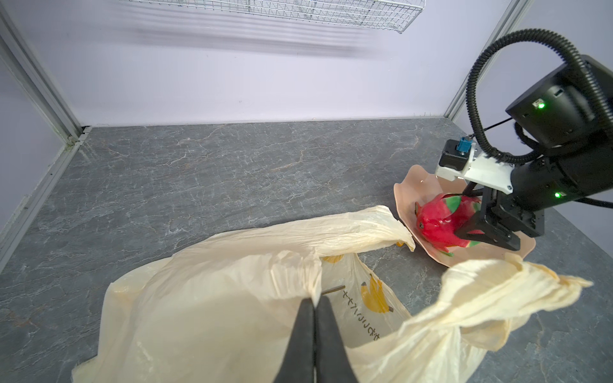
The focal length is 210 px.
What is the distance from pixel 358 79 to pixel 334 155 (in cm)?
26.2

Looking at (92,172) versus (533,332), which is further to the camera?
(92,172)

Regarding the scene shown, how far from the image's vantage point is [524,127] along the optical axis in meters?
0.247

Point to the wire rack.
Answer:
(298,13)

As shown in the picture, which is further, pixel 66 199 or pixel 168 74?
pixel 168 74

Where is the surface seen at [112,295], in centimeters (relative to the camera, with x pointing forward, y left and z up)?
(27.3, 25.0, -12.6)

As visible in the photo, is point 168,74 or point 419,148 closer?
point 168,74

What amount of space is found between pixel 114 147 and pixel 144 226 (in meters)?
0.243

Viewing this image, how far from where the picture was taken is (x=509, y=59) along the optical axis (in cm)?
66.4

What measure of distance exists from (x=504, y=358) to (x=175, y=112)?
32.16 inches

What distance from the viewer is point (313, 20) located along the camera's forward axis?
0.457 metres

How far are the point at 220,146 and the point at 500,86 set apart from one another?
2.870ft

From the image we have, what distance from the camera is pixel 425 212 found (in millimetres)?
409

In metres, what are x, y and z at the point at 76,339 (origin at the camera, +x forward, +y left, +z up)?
(0.269, 0.292, -0.176)

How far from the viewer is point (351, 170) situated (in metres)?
0.546

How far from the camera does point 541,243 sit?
1.568 ft

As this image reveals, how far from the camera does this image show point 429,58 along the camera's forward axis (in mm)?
682

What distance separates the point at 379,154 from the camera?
0.609m
